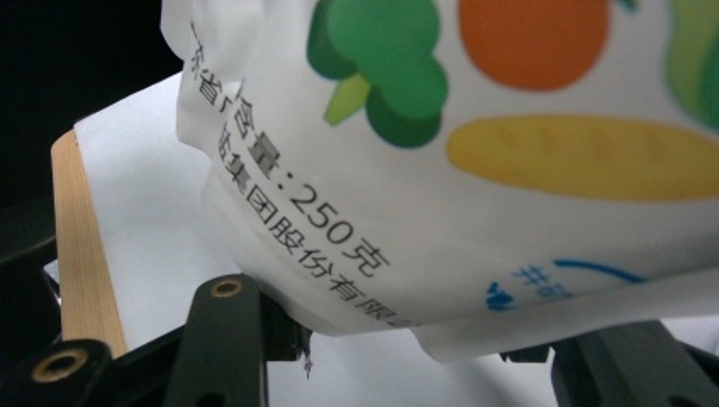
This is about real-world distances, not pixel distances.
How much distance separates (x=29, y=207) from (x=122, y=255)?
221 mm

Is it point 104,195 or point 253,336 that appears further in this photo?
point 104,195

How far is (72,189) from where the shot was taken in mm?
293

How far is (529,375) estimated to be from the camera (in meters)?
0.12

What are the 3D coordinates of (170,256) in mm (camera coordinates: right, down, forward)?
(-99, 28, 193)

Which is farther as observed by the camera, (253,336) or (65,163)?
(65,163)

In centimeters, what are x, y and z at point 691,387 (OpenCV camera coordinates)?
(4.7, 2.6, 5.2)

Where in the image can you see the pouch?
(509, 195)

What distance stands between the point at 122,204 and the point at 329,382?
0.18 metres

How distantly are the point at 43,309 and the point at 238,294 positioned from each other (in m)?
0.36

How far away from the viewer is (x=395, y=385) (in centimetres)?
12.8

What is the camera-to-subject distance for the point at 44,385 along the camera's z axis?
0.178 ft

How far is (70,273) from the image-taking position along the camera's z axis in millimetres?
228

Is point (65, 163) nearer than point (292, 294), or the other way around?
point (292, 294)

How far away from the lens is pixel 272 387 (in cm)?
13.7

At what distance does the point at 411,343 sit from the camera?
0.14m

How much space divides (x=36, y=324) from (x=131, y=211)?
199mm

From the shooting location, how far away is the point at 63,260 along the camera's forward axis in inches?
9.44
